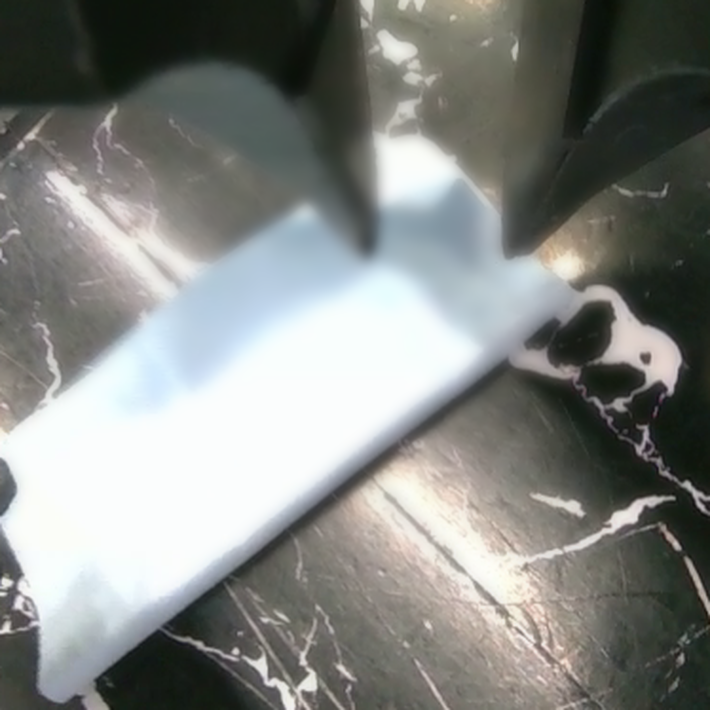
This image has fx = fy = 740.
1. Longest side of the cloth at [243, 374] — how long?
approximately 13.9 cm
